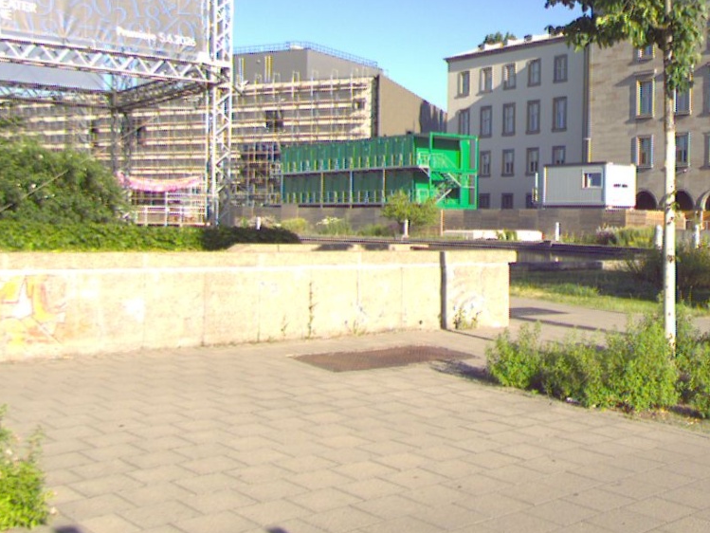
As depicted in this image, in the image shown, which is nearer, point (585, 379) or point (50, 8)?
point (585, 379)

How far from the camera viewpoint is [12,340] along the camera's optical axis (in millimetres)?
8873

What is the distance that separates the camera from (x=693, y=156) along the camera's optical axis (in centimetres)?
6744

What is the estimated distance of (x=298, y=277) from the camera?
10.4 metres

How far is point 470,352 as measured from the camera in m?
9.42

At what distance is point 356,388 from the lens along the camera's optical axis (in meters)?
7.56

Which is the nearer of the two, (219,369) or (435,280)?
(219,369)

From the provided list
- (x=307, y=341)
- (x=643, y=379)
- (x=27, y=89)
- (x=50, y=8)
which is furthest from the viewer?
(x=27, y=89)

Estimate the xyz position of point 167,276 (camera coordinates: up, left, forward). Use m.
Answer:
(-0.08, 1.78, 9.59)

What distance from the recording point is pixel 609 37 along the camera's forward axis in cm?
824

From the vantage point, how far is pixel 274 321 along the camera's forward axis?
33.6 ft

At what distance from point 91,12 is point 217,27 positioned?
2.57 m

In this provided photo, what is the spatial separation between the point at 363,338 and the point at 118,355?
2.51 metres

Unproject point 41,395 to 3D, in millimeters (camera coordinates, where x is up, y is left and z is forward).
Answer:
(-872, 2165, 7088)

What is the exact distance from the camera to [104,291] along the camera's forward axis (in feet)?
30.4

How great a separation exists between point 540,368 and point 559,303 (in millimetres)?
7570

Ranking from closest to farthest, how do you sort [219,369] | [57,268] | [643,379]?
[643,379] < [219,369] < [57,268]

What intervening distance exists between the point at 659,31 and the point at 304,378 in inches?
170

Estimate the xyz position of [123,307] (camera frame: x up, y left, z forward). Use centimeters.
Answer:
(-37, 214, 938)

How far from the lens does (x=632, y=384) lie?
700cm

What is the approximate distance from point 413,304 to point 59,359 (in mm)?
4090

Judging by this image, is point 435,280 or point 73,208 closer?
point 435,280

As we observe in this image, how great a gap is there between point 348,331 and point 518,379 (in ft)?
10.5
